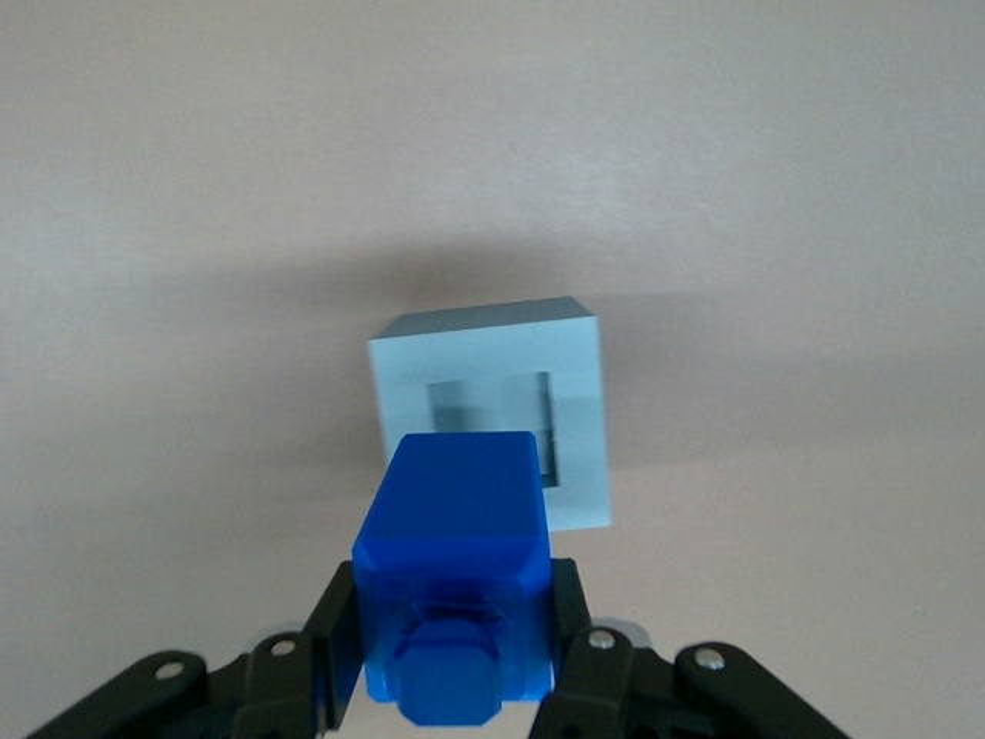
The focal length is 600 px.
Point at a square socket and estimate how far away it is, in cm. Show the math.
Pixel: (490, 417)
Opposite edges: (380, 431), (604, 410)
Apparent size = √((604 − 380)² + (431 − 410)²) = 225 px
Actual size ≈ 9.1 cm
Distance = focal length × actual size / apparent size = 600 × 9.1 / 225 = 24.3 cm
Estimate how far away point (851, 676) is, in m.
0.357
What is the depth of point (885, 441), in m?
0.324
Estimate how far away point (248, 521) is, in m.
0.334
